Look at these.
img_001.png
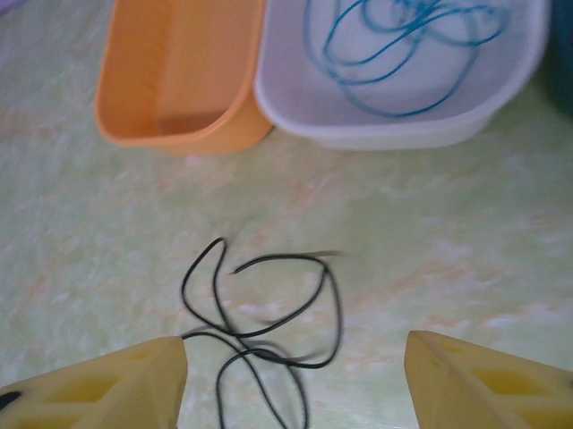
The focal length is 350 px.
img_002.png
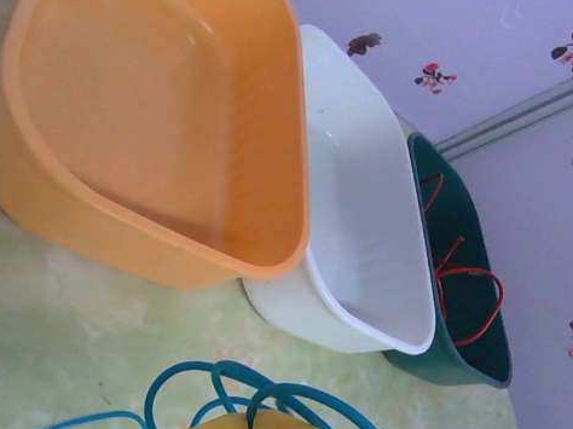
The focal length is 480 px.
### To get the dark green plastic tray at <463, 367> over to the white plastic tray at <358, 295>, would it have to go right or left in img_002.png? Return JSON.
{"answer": "left"}

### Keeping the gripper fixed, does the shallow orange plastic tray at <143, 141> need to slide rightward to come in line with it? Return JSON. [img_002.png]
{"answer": true}

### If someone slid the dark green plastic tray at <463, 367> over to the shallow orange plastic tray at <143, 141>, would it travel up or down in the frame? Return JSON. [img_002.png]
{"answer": "up"}

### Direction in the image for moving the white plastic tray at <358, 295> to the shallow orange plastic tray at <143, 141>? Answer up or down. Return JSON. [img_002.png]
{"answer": "up"}

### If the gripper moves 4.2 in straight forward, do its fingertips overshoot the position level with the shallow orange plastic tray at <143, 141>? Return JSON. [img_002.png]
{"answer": false}

